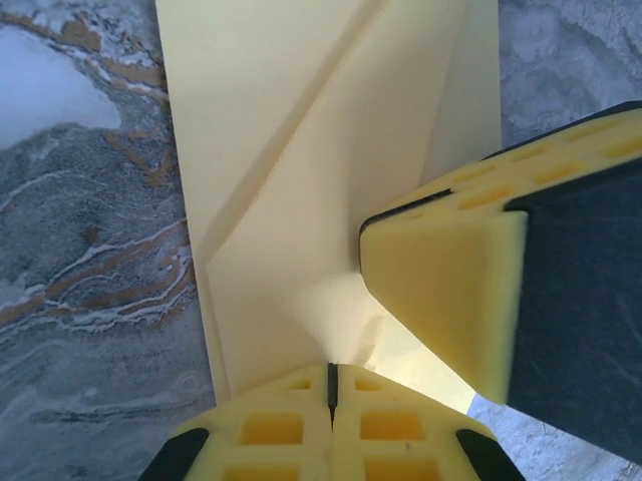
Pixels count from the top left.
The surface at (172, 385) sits 7.7 cm from the camera.
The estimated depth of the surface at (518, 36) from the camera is 11.8 cm.
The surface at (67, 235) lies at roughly 6.6 cm from the camera.
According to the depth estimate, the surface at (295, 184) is 8.5 cm from the camera.
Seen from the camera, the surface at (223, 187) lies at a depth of 7.8 cm.
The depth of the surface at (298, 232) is 8.7 cm.
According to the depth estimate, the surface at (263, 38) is 7.9 cm from the camera.
